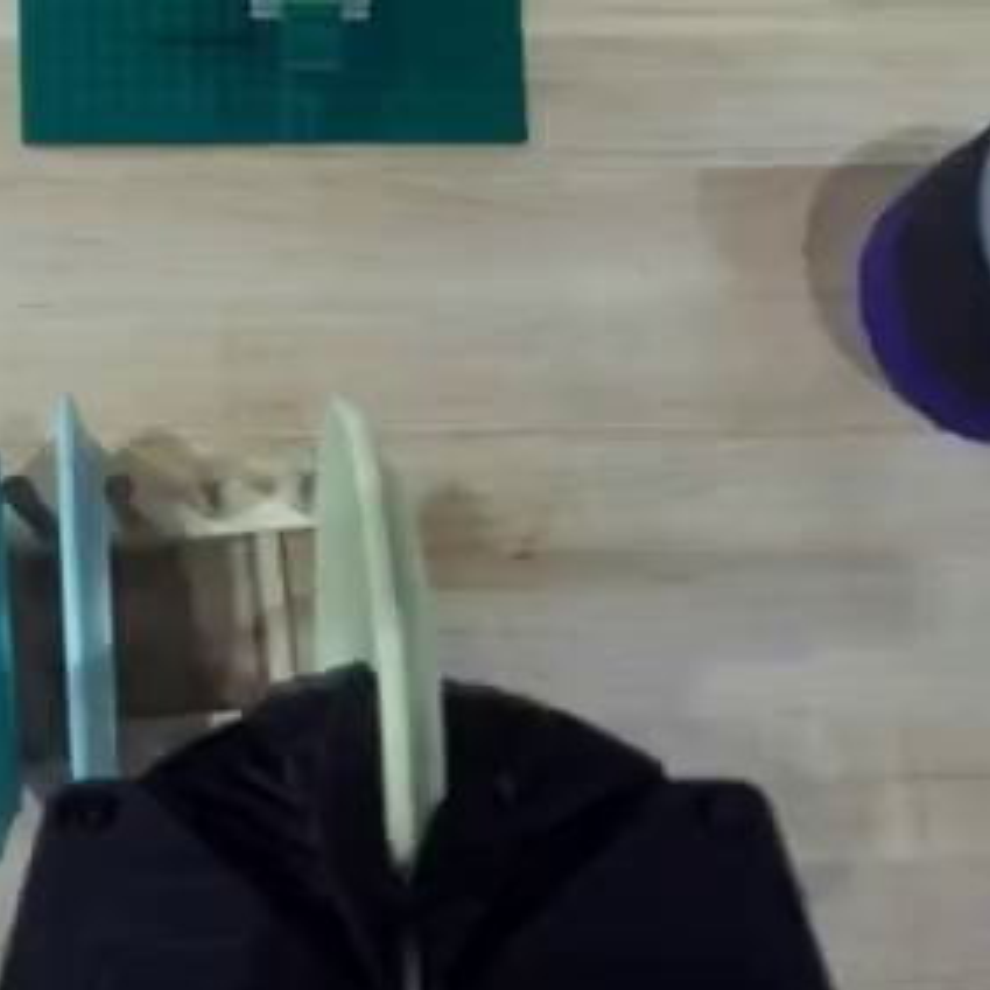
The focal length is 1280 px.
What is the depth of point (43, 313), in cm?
39.8
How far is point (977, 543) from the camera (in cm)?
42.2
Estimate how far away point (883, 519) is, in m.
0.420
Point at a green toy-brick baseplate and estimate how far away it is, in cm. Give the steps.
Pixel: (152, 71)
Endpoints: (22, 73), (522, 73)
Apparent size = 522 - 22 = 500 px
Actual size ~ 16.0 cm
Distance from the camera = focal length * actual size / apparent size = 1280 * 16.0 / 500 = 41.0 cm
